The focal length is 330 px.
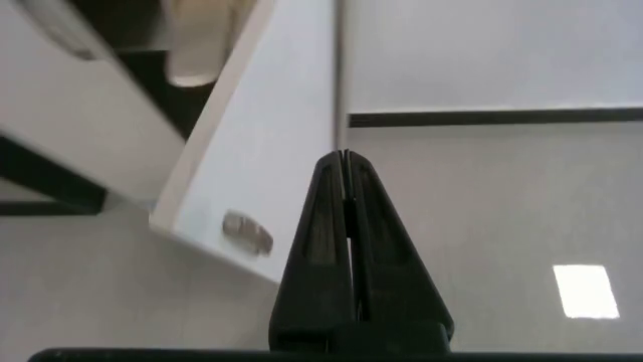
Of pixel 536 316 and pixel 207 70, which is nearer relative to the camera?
pixel 207 70

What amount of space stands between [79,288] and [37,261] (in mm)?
170

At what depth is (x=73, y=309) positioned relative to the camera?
89.6 cm

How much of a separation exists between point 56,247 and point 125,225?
0.206m

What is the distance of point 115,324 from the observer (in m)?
0.872

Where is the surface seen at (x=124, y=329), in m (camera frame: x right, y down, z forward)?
(-0.523, 0.398, 0.865)

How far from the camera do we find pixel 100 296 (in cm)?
90.3

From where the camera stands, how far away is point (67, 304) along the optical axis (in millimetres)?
902

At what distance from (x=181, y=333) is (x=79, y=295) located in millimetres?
324

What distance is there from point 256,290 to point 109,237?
1.584 ft

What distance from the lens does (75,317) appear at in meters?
0.887

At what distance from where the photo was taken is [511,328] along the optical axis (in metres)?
0.784

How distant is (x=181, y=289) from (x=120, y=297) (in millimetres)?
174

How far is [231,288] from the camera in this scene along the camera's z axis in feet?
2.894

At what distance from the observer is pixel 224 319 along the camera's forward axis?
856 millimetres

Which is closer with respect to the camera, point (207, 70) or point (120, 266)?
point (207, 70)

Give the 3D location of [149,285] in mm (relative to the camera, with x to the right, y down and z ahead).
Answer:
(-474, 291, 903)

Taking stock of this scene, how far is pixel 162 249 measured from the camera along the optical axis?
0.933 meters

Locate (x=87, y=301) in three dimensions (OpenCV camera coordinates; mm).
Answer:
(-645, 336, 901)

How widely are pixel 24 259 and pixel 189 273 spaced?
1.685 feet
